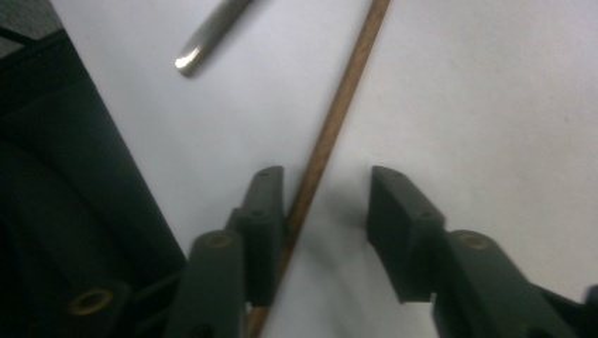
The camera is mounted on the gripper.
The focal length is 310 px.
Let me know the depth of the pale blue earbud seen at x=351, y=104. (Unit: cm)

I'd need a view that shows the pale blue earbud, and this one doesn't.

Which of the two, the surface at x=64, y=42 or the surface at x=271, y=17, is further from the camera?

the surface at x=64, y=42

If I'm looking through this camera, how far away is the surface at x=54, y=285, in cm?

13.4 cm

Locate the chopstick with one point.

x=337, y=120

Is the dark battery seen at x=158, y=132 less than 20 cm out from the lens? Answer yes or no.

The camera can't see the dark battery from here.

